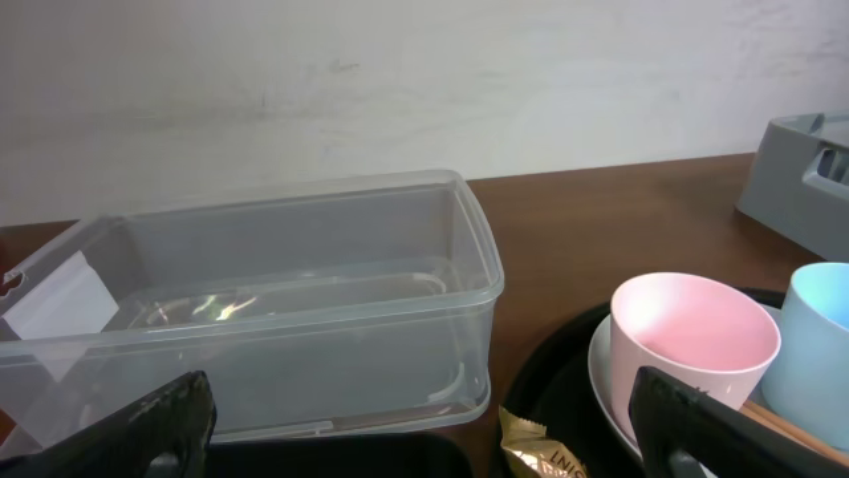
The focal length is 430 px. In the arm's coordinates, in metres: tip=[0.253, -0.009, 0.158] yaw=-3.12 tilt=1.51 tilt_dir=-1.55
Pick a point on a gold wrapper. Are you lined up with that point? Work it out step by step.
Gold wrapper: at (540, 458)
Going straight down, the gripper lands: below the picture
Error right in the picture ≈ 0.053 m
Error up in the picture ≈ 0.072 m
Picture right, in the arm's axes = (cos(yaw), sin(yaw)) = (cos(-3.12), sin(-3.12)) = (-1.000, -0.022)
Picture up, in the arm's axes = (-sin(yaw), cos(yaw)) = (0.022, -1.000)
Move = error right · picture right + error up · picture up = 0.053 · (-1.000, -0.022) + 0.072 · (0.022, -1.000) = (-0.051, -0.073) m
Goal = tip + move = (0.253, -0.009) + (-0.051, -0.073) = (0.202, -0.082) m
Length of the move = √((-0.051)² + (-0.073)²) = 0.089 m
Lined up (within 0.02 m)? 0.089 ≥ 0.02, so no
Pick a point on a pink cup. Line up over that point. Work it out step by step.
Pink cup: at (691, 329)
Going straight down, the gripper lands: below the picture
Error right in the picture ≈ 0.151 m
Error up in the picture ≈ 0.126 m
Picture right, in the arm's axes = (cos(yaw), sin(yaw)) = (cos(-3.12), sin(-3.12)) = (-1.000, -0.022)
Picture up, in the arm's axes = (-sin(yaw), cos(yaw)) = (0.022, -1.000)
Move = error right · picture right + error up · picture up = 0.151 · (-1.000, -0.022) + 0.126 · (0.022, -1.000) = (-0.148, -0.129) m
Goal = tip + move = (0.253, -0.009) + (-0.148, -0.129) = (0.105, -0.138) m
Length of the move = √((-0.148)² + (-0.129)²) = 0.196 m
Lined up to begin with (within 0.02 m)? 0.196 ≥ 0.02, so no
